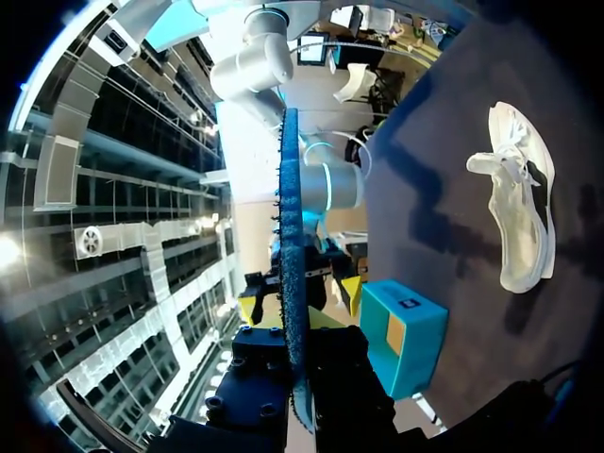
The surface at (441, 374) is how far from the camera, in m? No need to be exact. 0.34 meters
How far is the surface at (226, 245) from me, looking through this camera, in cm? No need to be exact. 735 centimeters
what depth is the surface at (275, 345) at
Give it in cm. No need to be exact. 7 centimeters
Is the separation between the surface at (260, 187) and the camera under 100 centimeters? no
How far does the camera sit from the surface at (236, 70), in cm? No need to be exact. 31 centimeters
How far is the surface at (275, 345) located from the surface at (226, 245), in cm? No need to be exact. 782 centimeters
